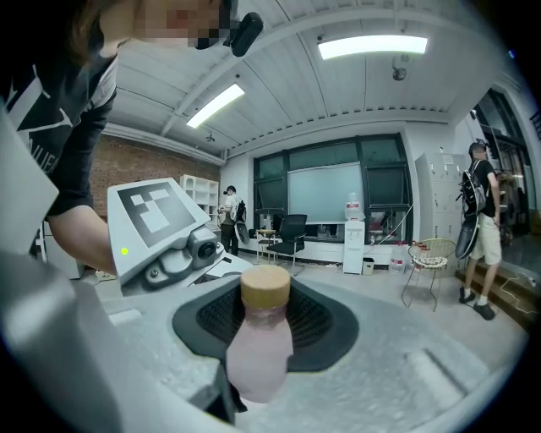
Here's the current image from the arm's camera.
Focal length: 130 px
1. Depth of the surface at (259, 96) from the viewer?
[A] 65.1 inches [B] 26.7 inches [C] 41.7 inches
A
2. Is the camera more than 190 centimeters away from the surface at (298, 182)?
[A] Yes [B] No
A
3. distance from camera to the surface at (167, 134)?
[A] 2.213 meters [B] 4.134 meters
A
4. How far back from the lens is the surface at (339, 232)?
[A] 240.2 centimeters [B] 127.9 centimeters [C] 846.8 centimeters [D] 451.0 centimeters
A
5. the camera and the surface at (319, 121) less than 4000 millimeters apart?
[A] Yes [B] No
A
